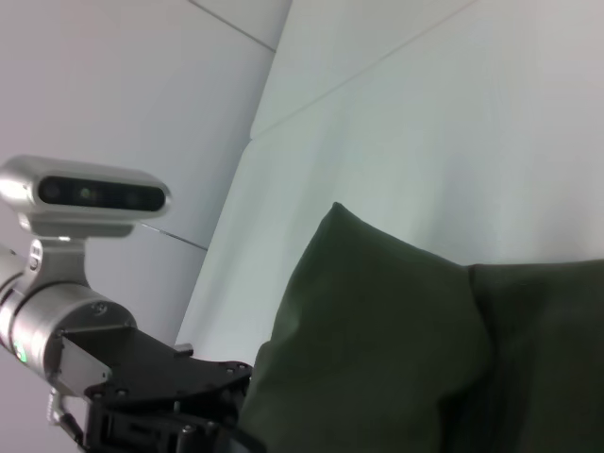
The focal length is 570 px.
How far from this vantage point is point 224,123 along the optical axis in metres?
1.103

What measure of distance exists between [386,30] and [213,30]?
499mm

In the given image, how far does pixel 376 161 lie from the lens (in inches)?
23.47

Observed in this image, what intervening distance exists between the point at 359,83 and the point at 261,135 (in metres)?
0.319

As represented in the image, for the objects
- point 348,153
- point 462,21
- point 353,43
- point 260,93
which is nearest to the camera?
point 462,21

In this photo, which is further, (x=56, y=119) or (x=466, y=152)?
(x=56, y=119)

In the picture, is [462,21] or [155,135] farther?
[155,135]

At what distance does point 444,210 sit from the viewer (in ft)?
1.522

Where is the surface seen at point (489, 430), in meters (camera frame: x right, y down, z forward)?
(0.096, 0.106, 0.305)

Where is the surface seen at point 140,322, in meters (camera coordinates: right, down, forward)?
(-0.299, 0.166, 1.026)

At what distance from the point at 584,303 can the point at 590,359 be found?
3.0 centimetres

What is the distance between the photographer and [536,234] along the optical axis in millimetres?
371

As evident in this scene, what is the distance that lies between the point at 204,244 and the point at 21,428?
42.3 centimetres

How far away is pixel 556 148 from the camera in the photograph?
0.385 m

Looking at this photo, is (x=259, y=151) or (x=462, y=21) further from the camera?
(x=259, y=151)

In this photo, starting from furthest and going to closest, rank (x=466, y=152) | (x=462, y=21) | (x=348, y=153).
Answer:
(x=348, y=153)
(x=462, y=21)
(x=466, y=152)

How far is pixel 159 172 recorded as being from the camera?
1.044 meters

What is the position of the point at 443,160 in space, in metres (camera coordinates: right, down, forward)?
(0.116, -0.059, 0.492)

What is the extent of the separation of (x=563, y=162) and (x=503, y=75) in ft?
0.396

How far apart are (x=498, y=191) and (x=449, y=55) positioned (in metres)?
0.192

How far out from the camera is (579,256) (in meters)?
0.337

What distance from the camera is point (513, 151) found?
42.1 centimetres

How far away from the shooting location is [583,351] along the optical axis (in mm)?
290
